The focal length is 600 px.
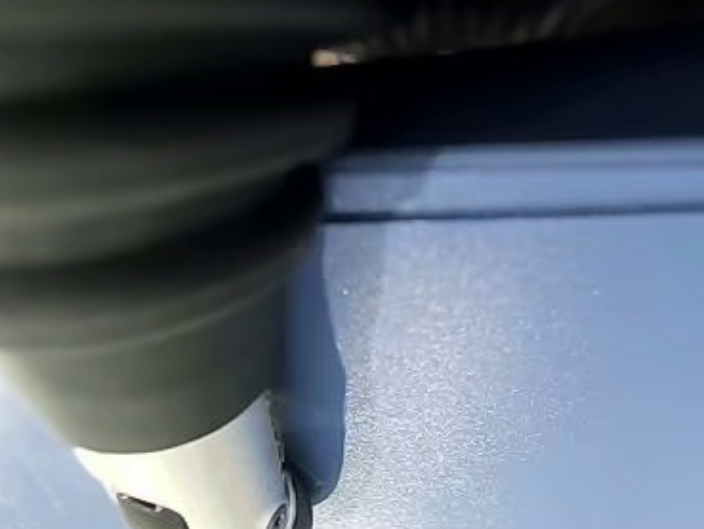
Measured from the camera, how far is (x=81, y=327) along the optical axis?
7.2 centimetres

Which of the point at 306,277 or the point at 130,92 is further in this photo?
the point at 306,277

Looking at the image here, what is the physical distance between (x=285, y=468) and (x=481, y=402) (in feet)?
0.134

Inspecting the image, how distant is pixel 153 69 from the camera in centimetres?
5.3

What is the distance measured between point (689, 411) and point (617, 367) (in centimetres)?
1.4

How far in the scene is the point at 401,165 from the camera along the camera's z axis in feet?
0.240

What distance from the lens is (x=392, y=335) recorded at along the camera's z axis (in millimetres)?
90

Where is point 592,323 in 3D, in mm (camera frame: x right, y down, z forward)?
(35, 8, 85)

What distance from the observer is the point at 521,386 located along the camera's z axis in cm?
9.5

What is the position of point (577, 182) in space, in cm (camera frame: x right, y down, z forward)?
(2.6, -0.9, 7.2)

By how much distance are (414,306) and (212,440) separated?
0.034m

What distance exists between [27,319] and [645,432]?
0.091 meters

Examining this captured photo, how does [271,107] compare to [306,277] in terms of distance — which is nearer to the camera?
[271,107]

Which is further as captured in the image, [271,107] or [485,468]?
[485,468]

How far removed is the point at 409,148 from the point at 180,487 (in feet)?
0.182

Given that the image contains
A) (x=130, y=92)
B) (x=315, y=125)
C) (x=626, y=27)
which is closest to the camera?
(x=130, y=92)

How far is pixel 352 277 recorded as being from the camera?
3.32 inches

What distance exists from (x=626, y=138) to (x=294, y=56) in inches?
1.52

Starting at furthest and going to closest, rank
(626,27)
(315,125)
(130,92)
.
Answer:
(626,27) → (315,125) → (130,92)

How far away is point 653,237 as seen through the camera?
7.7 cm

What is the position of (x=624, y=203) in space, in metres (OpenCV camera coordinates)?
(0.034, -0.007, 0.076)

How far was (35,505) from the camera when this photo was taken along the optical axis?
13.2cm

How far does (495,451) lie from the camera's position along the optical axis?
10.5cm
